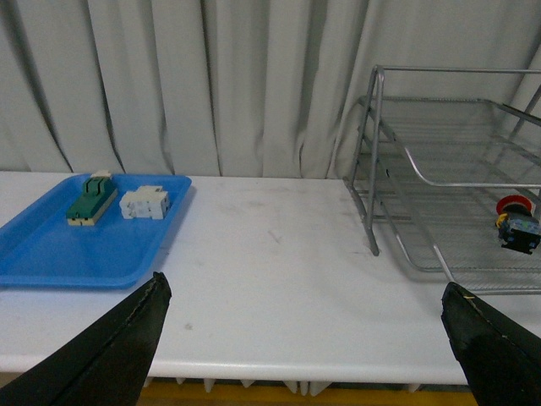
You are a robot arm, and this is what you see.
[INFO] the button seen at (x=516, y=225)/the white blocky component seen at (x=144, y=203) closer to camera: the button
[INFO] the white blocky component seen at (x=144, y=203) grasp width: 8.4 cm
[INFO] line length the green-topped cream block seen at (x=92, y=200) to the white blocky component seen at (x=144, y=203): 10.0 cm
